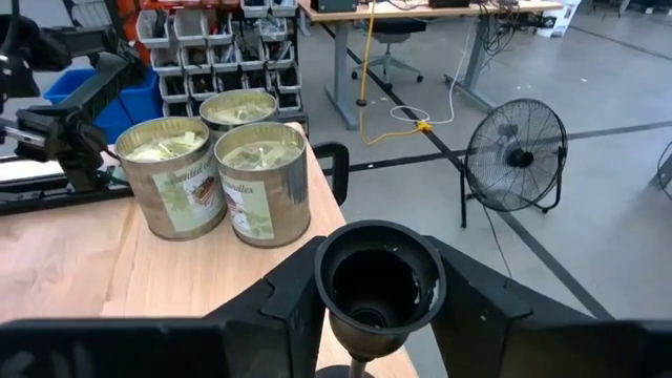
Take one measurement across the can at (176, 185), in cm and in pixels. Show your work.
Physical span ≈ 11.4 cm
Edge pixels: (156, 119), (192, 237)
Apparent span = √((192 - 156)² + (237 - 119)²) = 123 px
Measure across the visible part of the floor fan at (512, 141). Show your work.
Physical span ≈ 54.7 cm
Edge pixels: (512, 101), (514, 210)
Apparent span = √((514 - 512)² + (210 - 101)²) = 109 px
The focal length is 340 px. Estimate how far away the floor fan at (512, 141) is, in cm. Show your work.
Distance from the camera = focal length · physical span / apparent span = 340 · 54.7 / 109 = 170.6 cm
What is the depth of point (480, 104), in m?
2.854
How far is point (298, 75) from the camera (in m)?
2.288
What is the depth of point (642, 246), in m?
1.673
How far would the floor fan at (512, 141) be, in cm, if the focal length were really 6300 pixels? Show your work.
Distance from the camera = focal length · physical span / apparent span = 6300 · 54.7 / 109 = 3161.6 cm
